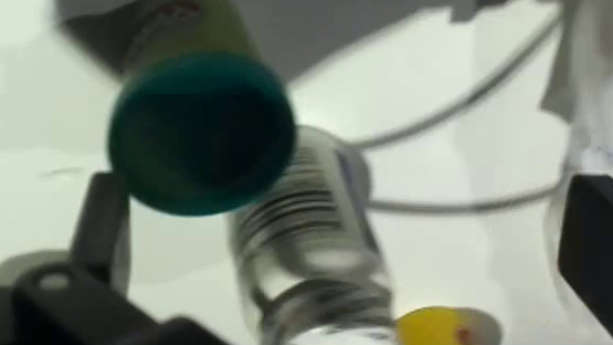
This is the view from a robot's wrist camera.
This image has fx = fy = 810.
Q: Can I get the width of the teal lid at (200, 122)?
A: about 4.9 cm
Q: What's the camera depth reading for the teal lid at (200, 122)?
A: about 21.1 cm
